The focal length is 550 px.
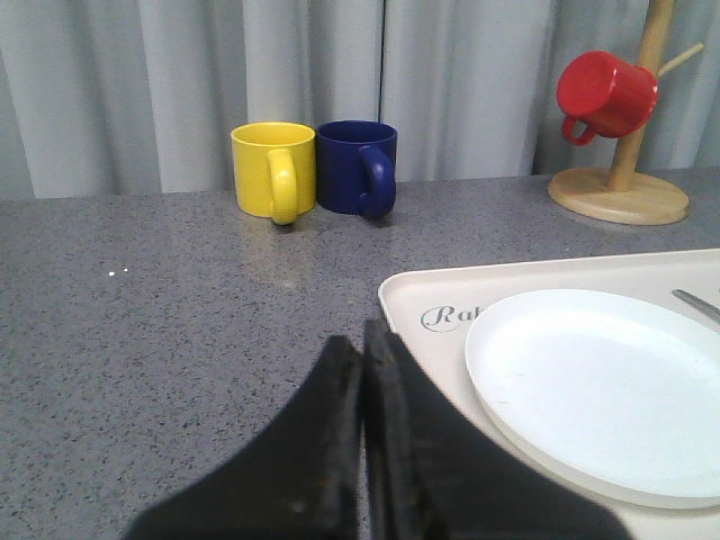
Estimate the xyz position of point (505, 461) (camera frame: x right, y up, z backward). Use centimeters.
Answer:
(1.8, -2.7, -7.0)

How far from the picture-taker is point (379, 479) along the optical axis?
93mm

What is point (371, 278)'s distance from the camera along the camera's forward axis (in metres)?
0.48

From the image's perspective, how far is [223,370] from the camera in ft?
1.21

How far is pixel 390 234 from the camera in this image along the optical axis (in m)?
0.56

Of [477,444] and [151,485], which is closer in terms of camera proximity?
[477,444]

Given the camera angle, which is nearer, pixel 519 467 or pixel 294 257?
pixel 519 467

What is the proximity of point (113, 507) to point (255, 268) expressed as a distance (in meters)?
0.24

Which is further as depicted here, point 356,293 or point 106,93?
point 106,93

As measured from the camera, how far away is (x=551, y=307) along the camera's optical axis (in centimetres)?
41.7

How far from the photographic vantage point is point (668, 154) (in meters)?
0.74

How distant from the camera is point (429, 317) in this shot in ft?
1.39

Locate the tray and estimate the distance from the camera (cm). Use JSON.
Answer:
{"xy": [399, 303], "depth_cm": 44.2}

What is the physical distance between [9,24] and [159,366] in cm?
39.3

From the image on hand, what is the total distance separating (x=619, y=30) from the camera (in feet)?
2.14

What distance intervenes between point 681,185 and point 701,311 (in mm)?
310

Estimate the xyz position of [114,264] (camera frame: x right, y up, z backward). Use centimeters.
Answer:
(-21.9, -1.8, -49.2)

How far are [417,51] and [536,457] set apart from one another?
1.508 ft
